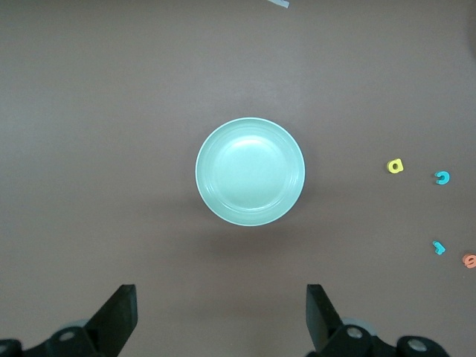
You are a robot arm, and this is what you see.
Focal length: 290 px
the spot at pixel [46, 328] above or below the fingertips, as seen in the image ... below
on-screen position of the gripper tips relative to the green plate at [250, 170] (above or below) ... below
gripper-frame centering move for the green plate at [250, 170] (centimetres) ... right 2.8, up 5.0
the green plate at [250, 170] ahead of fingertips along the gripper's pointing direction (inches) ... 14.8
